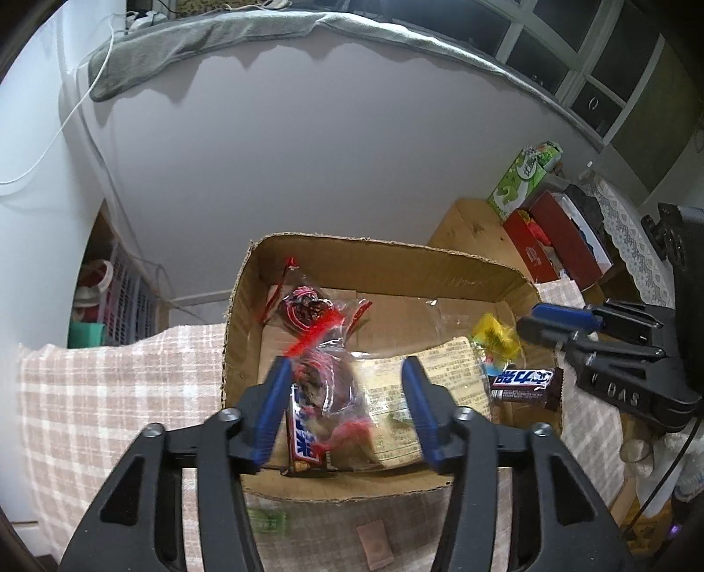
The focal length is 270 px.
Q: Along the camera's optical axis, how much farther is the red box at [555, 237] than the yellow packet at [493, 336]? Roughly is fine. Write numbers in words.
A: Forty-two centimetres.
Q: checking depth order, the green tissue box at [523, 175] or the open cardboard box at [373, 254] nearer the camera?
A: The open cardboard box.
Q: Is it the case that the spot at pixel [408, 428] lies farther from the camera than the spot at pixel [421, 130]?
A: No.
Q: Depth of the spot at pixel [290, 164] from the viewer? Roughly is fine. Write numbers in words.
A: Fifty-three centimetres.
Q: How far from the camera would you say the spot at pixel [468, 418] is? Roughly is fine. Write numbers in words.
A: Seven centimetres.
Q: i need the depth for the spot at pixel [129, 187]
Roughly is fine. Write numbers in words.
A: Forty-two centimetres.
Q: What depth does the camera see the spot at pixel [439, 132] at? Roughly is fine. Write numbers in words.
A: Fifty-three centimetres.
